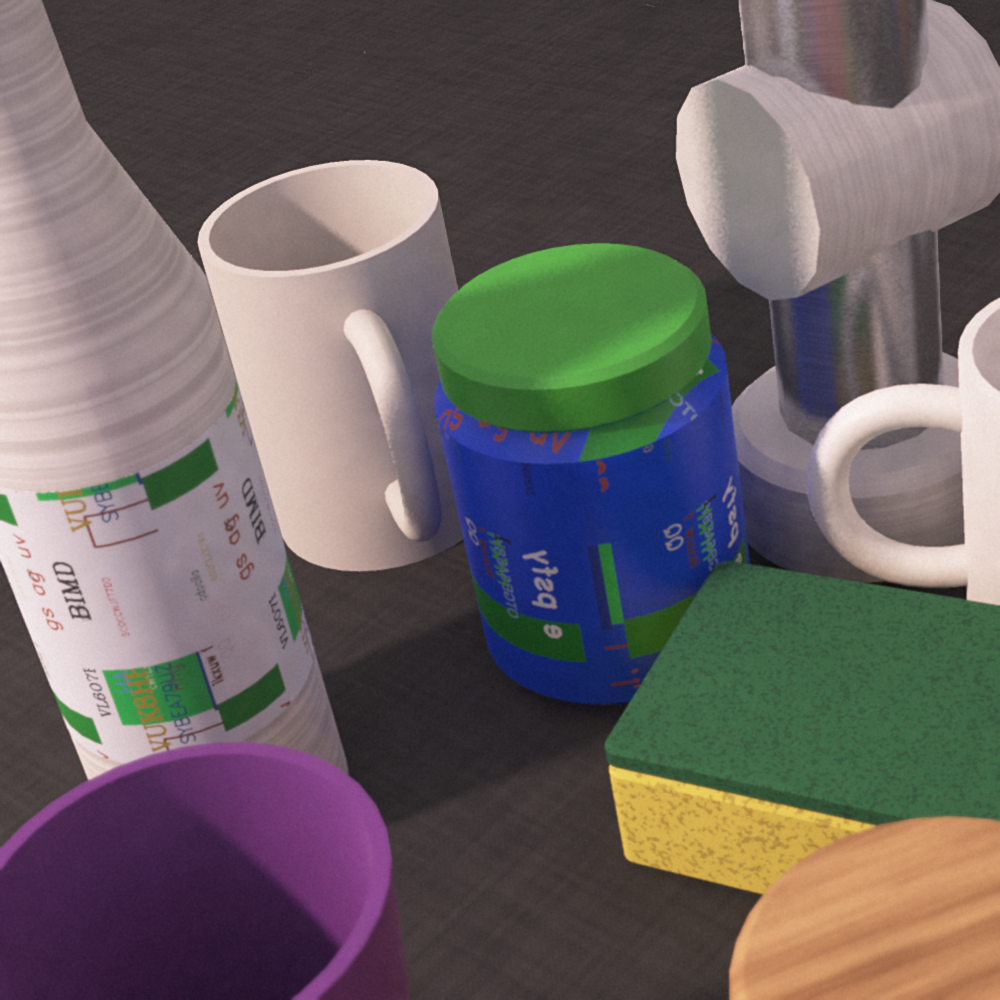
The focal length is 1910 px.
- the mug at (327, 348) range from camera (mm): 499
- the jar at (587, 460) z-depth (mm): 428
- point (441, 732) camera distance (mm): 480
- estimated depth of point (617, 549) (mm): 442
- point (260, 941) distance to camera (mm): 351
